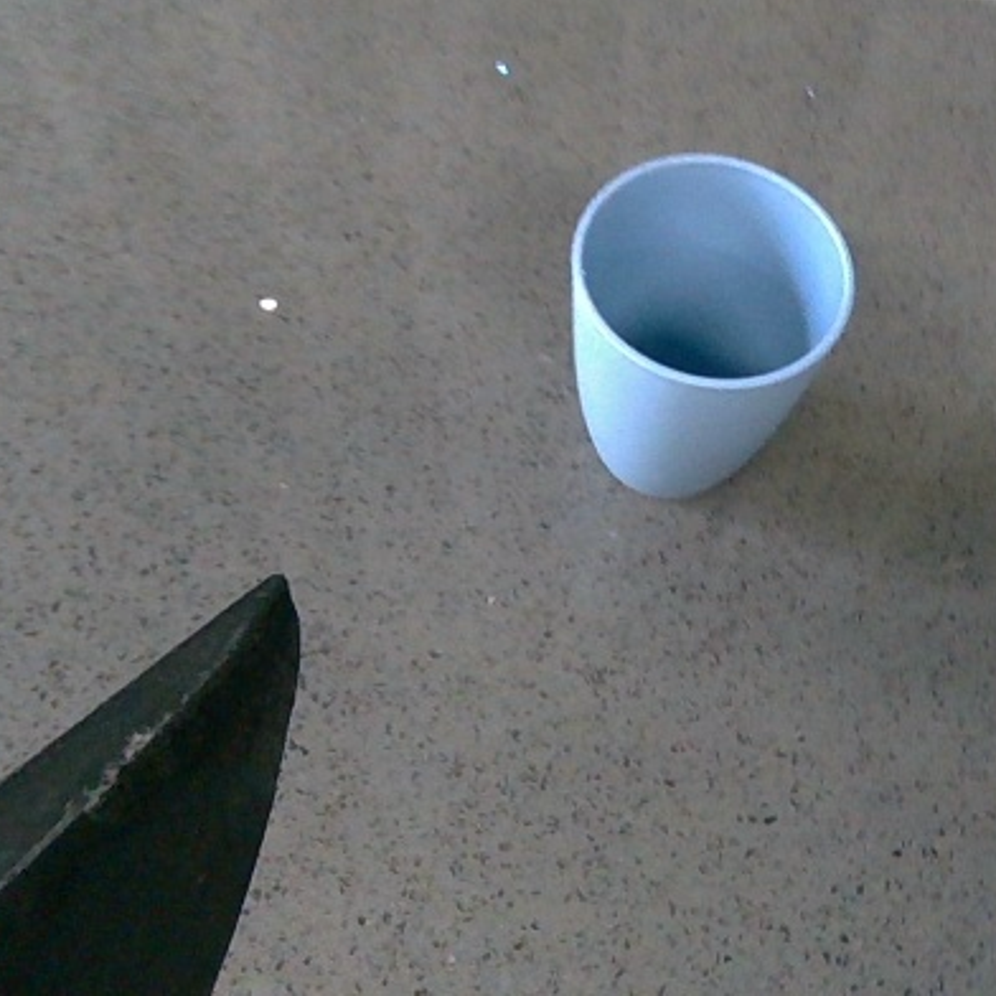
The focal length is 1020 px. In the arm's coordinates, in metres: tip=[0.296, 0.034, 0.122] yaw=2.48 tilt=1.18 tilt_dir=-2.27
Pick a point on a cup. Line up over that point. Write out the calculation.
Cup: at (710, 270)
Spot straight below the gripper: (570, 963)
Error right in the image ≈ 0.034 m
Error up in the image ≈ 0.187 m
Image right, in the arm's axes = (cos(yaw), sin(yaw)) = (cos(2.48), sin(2.48)) = (-0.789, 0.614)
Image up, in the arm's axes = (-sin(yaw), cos(yaw)) = (-0.614, -0.789)
Move = error right × image right + error up × image up = 0.034 × (-0.789, 0.614) + 0.187 × (-0.614, -0.789) = (-0.142, -0.127) m
Goal = tip + move = (0.296, 0.034) + (-0.142, -0.127) = (0.154, -0.093) m
Length of the move = √((-0.142)² + (-0.127)²) = 0.191 m
Already lined up (within 0.02 m)? 0.191 ≥ 0.02, so no
